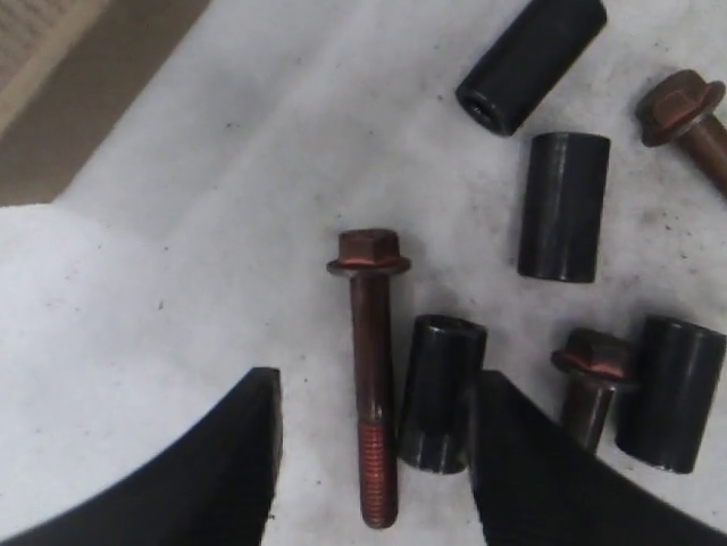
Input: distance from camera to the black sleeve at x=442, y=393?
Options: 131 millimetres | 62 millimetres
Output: 131 millimetres
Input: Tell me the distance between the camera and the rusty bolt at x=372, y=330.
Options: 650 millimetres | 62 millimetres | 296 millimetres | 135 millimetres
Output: 135 millimetres
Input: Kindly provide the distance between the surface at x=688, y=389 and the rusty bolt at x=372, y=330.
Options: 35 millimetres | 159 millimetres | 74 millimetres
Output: 74 millimetres
